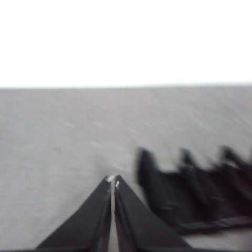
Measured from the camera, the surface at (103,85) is 74.0 centimeters away.
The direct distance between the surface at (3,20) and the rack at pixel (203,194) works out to 60.1 centimeters.
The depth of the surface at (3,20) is 58.3 centimeters.
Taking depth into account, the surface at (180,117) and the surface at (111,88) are 23.0 centimeters apart.
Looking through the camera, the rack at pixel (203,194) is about 36.0 centimeters away.
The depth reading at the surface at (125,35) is 66.6 centimeters.
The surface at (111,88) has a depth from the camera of 72.9 centimeters.
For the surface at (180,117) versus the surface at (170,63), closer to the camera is the surface at (180,117).
